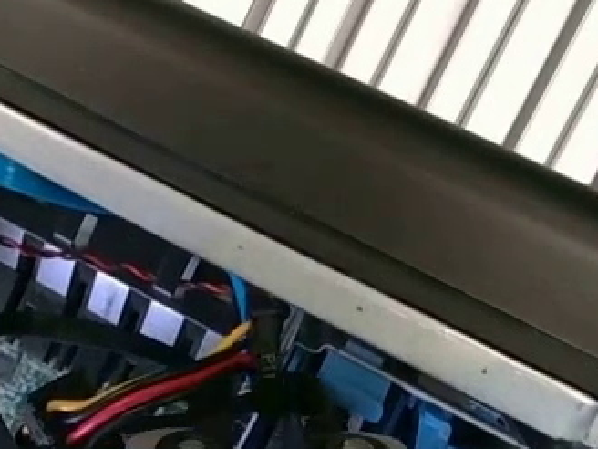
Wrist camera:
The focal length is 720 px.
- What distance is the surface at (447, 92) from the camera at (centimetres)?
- 32 cm
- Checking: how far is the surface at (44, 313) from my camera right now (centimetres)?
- 24 cm
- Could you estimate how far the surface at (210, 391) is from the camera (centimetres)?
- 15 cm
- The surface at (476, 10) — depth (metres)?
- 0.32 m
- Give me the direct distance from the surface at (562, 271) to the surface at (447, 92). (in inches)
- 7 in
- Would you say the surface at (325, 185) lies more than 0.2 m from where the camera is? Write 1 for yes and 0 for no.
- 0
